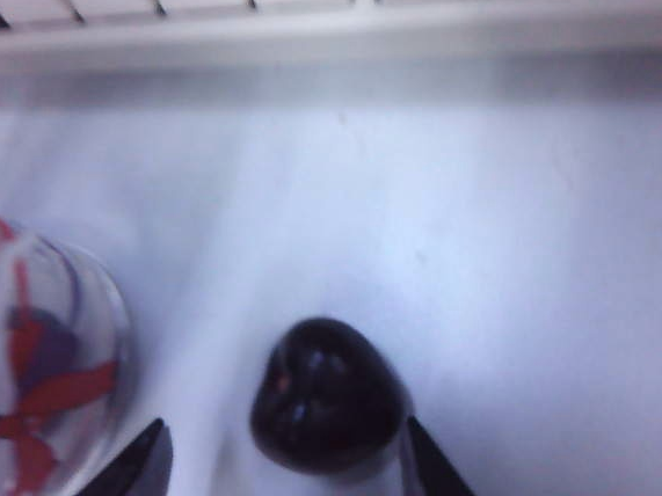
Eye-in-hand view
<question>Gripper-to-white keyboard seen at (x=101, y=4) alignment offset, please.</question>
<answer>left by 4.9 cm, then up by 5.9 cm</answer>
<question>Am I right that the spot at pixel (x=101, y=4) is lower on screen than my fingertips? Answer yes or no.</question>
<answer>no</answer>
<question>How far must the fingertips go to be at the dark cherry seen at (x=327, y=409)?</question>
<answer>0.8 cm</answer>
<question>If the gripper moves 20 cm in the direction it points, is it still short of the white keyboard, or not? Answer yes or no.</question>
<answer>no</answer>
